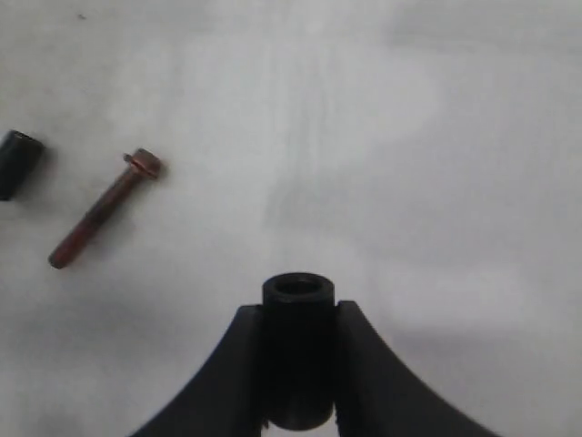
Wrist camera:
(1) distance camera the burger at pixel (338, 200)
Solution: no burger in this image
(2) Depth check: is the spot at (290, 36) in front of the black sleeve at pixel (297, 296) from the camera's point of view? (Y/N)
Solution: N
